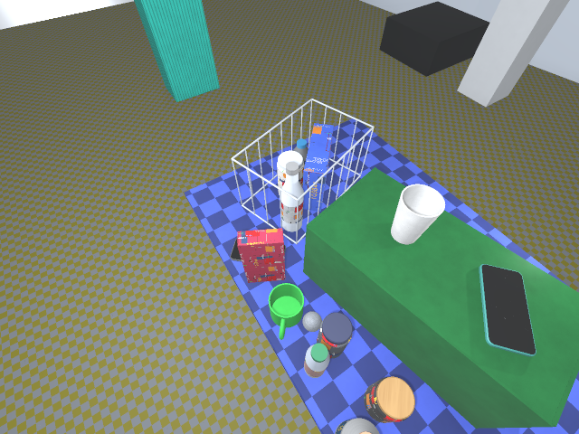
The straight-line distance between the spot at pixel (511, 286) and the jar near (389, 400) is 29.1 centimeters.
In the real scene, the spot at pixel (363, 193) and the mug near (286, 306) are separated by 32.3 centimeters, point to point.
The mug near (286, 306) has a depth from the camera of 72.0 centimeters.
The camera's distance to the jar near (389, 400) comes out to 51.1 centimeters.
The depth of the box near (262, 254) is 64.6 centimeters.
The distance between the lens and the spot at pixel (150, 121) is 225.3 centimeters.
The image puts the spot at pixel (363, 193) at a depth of 65.6 centimeters.
